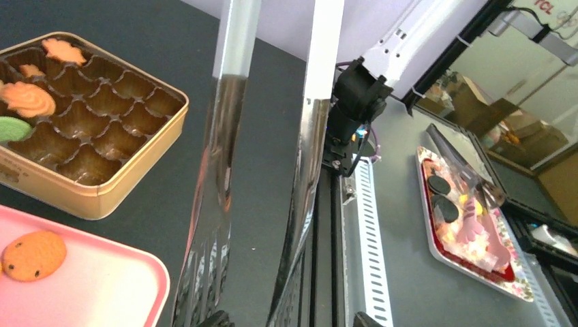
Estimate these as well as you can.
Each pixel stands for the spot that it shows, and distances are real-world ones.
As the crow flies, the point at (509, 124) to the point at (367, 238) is 333.4 cm.
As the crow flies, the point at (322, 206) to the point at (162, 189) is 22.3 cm.
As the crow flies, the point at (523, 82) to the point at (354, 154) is 300.1 cm.
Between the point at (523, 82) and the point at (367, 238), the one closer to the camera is the point at (367, 238).
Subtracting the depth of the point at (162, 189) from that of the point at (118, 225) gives -4.8 cm.
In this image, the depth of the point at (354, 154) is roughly 54.3 cm.
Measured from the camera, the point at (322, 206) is 44.5 cm away.
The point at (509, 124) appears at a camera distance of 297.5 cm.
